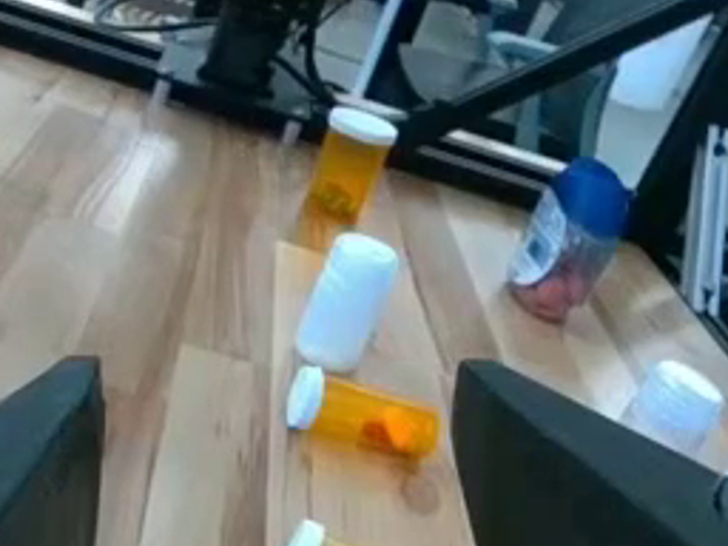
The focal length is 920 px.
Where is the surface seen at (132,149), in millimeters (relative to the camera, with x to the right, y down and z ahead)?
(-157, -84, 604)

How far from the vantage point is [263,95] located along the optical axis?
28.72 inches

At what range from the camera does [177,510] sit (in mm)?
331

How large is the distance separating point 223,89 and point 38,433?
66.4cm

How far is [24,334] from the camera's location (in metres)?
0.382

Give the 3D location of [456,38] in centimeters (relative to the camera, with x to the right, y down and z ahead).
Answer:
(7.2, -19.2, 77.0)

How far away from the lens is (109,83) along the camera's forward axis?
0.703 m

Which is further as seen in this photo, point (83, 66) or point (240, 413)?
point (83, 66)

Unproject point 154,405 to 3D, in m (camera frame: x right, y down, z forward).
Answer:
(-0.088, 0.055, 0.378)

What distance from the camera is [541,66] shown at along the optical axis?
73.9 centimetres

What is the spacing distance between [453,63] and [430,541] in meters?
0.479

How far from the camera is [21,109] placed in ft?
1.947

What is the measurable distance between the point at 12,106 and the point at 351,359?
31.1 centimetres

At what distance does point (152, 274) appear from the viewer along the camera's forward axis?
46.8 cm

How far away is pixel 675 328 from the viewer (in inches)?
26.59

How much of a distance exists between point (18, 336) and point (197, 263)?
0.449 feet

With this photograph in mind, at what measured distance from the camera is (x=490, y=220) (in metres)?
0.739

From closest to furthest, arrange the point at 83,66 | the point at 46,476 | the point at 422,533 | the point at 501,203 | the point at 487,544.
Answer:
the point at 46,476 < the point at 487,544 < the point at 422,533 < the point at 83,66 < the point at 501,203

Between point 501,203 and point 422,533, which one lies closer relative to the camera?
point 422,533

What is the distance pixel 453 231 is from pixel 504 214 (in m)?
0.091

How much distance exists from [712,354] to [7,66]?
21.11 inches

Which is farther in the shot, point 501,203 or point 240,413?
point 501,203

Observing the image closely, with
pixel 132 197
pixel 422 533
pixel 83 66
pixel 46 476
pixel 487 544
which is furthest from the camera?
pixel 83 66
